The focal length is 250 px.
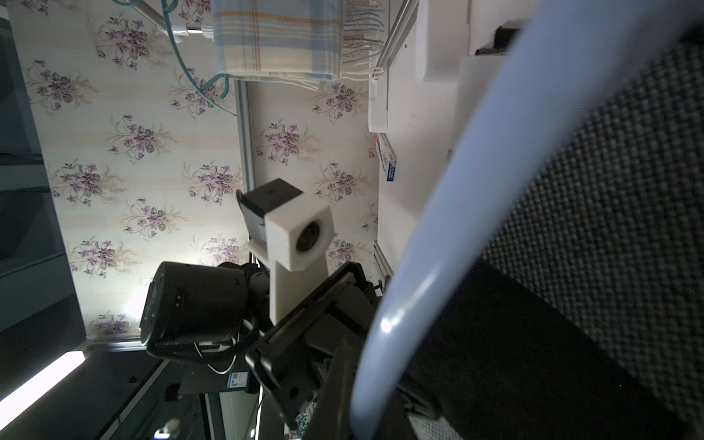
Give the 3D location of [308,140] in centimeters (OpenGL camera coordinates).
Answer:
(-13.7, 22.0, -74.3)

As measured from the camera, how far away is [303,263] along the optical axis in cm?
14.1

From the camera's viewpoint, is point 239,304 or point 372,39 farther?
point 372,39

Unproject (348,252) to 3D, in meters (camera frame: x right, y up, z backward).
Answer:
(-0.017, -0.104, -0.823)

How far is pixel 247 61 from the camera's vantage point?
43.0 centimetres

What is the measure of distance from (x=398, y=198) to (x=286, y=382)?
1.362ft

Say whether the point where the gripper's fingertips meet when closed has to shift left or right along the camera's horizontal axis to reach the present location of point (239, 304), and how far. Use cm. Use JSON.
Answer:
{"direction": "left", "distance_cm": 9.4}

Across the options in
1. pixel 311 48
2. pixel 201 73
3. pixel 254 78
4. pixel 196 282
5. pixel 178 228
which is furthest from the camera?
pixel 178 228

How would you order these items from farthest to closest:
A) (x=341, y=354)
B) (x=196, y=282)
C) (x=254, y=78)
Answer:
(x=254, y=78) → (x=196, y=282) → (x=341, y=354)

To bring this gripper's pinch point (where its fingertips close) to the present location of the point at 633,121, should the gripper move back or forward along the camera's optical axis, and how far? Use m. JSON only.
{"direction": "back", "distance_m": 0.037}

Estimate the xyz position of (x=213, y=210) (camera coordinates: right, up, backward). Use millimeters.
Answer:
(-432, 24, -756)

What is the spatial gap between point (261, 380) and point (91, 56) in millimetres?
958

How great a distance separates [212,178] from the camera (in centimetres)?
74.0

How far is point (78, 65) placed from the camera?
2.151 ft

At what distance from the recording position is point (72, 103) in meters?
0.669

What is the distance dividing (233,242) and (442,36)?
750 mm

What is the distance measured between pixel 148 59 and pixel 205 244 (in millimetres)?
499

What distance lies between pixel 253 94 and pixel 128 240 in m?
0.560

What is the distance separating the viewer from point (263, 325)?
0.199 meters

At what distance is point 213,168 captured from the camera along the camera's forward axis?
0.735 metres

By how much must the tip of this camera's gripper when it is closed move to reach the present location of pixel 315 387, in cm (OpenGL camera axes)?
(-2.5, -4.9, -6.0)

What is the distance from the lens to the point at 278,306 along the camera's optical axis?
0.517 feet

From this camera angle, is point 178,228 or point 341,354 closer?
point 341,354

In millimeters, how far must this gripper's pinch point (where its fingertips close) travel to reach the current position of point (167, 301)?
147

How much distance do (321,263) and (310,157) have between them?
626 millimetres

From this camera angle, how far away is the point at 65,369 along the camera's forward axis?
2.179 feet

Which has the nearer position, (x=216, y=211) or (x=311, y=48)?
(x=311, y=48)
